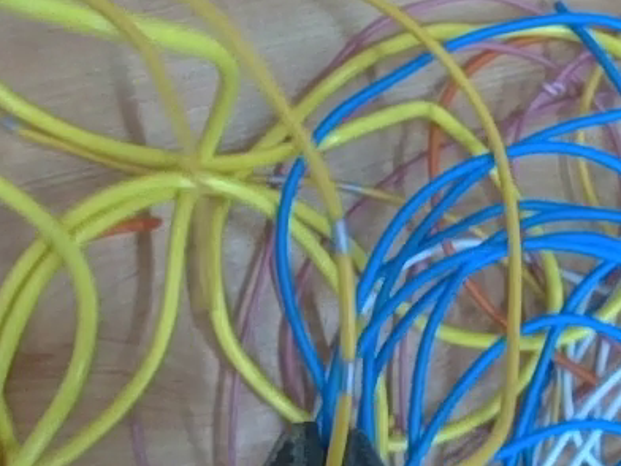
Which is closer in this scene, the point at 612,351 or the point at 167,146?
the point at 167,146

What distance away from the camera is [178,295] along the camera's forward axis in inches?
7.03

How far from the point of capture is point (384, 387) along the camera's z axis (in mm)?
189

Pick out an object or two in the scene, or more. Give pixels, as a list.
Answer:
- single yellow cable [333, 441]

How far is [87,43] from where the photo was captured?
17.4 cm

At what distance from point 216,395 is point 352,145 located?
51mm

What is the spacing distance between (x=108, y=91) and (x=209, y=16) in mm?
22

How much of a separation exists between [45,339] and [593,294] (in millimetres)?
104

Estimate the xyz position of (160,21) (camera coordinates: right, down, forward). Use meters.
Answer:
(-0.025, -0.035, 0.178)

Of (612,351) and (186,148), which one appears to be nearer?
(186,148)

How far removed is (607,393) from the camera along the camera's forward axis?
7.96 inches

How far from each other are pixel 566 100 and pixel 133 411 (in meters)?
0.100

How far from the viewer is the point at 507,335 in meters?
0.182

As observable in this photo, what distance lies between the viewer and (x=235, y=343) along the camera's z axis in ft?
0.595

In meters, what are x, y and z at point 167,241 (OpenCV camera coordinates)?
(-0.025, 0.002, 0.180)

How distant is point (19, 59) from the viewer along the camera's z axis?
17.1 cm

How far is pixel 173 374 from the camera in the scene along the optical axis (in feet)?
0.594
